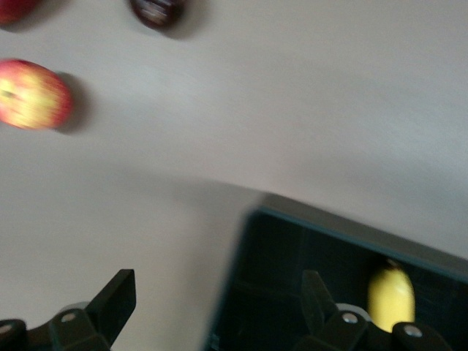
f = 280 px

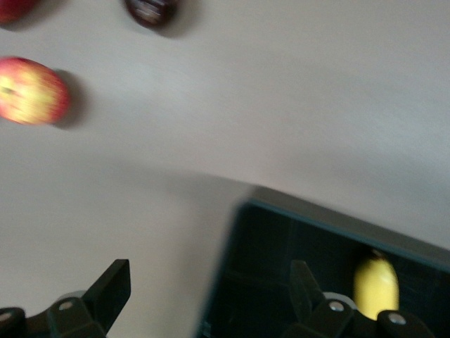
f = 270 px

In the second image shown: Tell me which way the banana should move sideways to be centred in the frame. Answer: Left
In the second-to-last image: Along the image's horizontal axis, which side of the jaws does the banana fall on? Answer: Right
